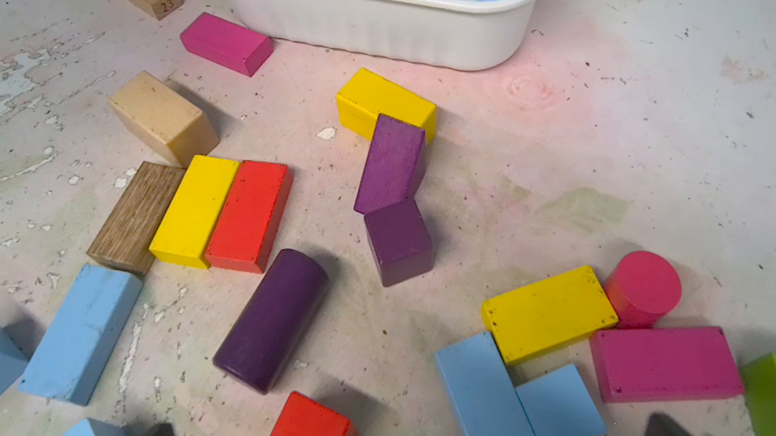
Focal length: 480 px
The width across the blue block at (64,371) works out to 3.3 centimetres.
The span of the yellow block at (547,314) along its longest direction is 6.0 centimetres.
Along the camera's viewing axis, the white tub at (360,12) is 31.8 centimetres out.
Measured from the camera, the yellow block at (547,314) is 23.8 centimetres away.
